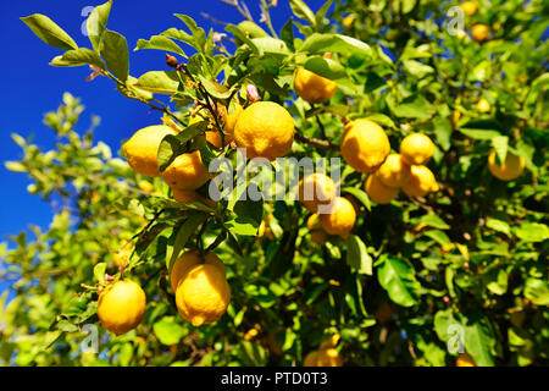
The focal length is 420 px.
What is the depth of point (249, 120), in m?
0.466
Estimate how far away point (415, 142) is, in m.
0.686
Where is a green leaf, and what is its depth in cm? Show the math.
Pixel: (334, 44)
Edge pixels: (303, 43), (371, 49)
Size in the image = sqrt((371 - 303)^2 + (49 - 43)^2) = 68 px
True size ≈ 8.2 cm
Depth = focal length * true size / size in the image = 420 * 8.2 / 68 = 50.6 cm
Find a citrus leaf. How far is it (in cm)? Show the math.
Pixel: (115, 54)
Edge pixels: (107, 29), (123, 81)
Size in the image = sqrt((123 - 107)^2 + (81 - 29)^2) = 54 px
True size ≈ 6.1 cm
Depth = focal length * true size / size in the image = 420 * 6.1 / 54 = 47.4 cm
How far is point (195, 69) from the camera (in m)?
0.478
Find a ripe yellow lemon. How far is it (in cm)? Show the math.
Pixel: (203, 295)
Edge pixels: (194, 325), (210, 265)
Size in the image = sqrt((210 - 194)^2 + (325 - 265)^2) = 62 px
True size ≈ 7.4 cm
Depth = focal length * true size / size in the image = 420 * 7.4 / 62 = 50.1 cm
